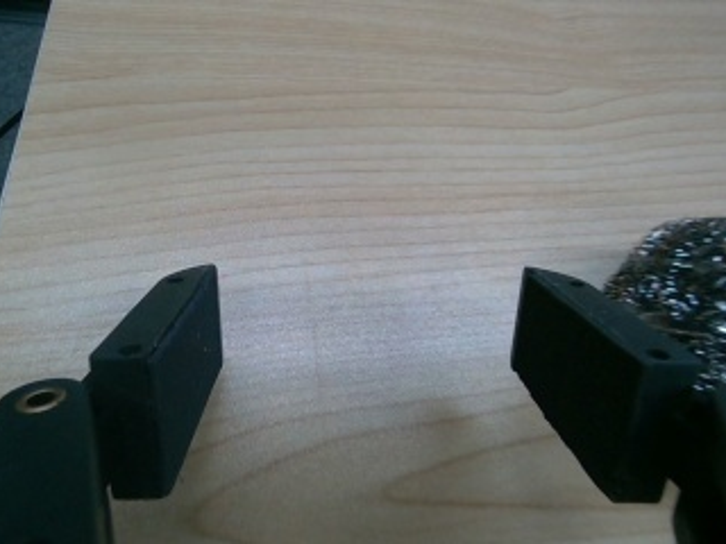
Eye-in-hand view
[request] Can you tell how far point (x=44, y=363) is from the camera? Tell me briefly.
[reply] 10.4 cm.
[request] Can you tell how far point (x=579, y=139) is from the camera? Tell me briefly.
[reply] 18.0 cm.
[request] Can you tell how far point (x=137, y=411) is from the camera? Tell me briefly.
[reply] 6.4 cm.
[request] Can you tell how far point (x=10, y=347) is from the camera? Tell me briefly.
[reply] 10.4 cm.
